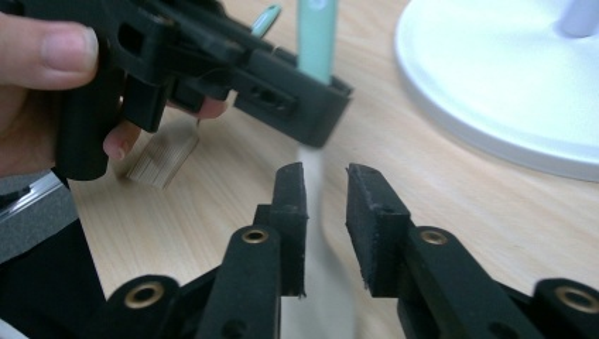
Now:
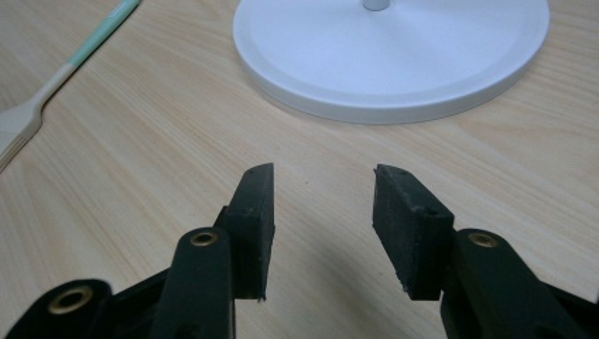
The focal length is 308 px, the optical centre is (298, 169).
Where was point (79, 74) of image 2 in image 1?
hidden
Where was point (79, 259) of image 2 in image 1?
hidden
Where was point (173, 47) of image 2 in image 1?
hidden
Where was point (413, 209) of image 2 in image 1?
on the gripper
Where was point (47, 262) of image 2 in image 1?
hidden
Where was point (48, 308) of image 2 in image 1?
on the gripper
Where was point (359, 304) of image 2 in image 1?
out of view
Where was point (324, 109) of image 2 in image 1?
[530, 158]
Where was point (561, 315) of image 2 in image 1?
on the gripper
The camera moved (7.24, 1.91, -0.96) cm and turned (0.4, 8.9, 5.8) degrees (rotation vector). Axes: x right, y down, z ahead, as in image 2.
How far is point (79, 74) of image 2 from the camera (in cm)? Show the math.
Match in image 1: hidden, so can't triangulate
Estimated depth ≈ 23.3 cm
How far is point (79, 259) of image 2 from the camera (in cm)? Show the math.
Match in image 1: hidden, so can't triangulate
Estimated depth ≈ 14.6 cm
